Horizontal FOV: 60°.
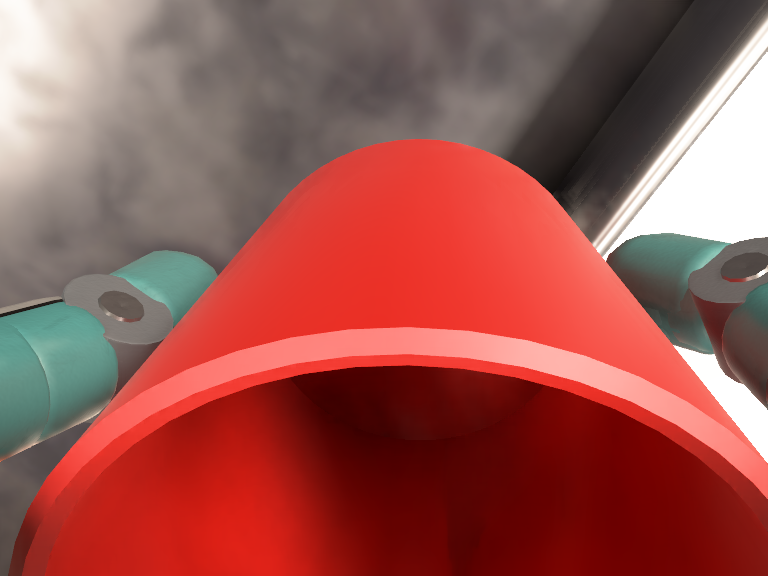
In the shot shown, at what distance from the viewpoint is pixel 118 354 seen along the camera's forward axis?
0.307ft

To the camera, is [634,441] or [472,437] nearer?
[634,441]

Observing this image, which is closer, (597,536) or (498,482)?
(597,536)

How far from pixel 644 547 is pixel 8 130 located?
23.0 centimetres

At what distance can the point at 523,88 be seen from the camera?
0.221 m

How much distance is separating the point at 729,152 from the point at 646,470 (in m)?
0.154

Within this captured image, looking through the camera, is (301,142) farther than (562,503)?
Yes

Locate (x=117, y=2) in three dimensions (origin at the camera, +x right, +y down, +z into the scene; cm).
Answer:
(-8.4, -9.0, 21.0)

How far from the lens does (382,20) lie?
8.34 inches

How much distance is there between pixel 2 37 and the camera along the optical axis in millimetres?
215

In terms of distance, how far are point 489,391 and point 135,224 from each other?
0.493 ft

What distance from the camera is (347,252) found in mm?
73

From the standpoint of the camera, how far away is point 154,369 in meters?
0.063

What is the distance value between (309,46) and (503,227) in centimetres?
15.4

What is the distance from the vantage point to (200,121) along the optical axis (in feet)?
0.743

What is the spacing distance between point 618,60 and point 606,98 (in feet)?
0.040

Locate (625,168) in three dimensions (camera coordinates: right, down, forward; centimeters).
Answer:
(6.9, -3.4, 19.1)

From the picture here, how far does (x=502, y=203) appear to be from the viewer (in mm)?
97

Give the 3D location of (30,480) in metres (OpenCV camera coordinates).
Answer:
(-0.157, 0.086, 0.298)

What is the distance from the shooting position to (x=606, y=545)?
0.372 feet

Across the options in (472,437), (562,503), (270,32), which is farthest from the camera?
(270,32)

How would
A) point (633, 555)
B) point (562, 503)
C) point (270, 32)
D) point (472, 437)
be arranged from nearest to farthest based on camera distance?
point (633, 555) → point (562, 503) → point (472, 437) → point (270, 32)

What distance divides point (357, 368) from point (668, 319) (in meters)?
0.075
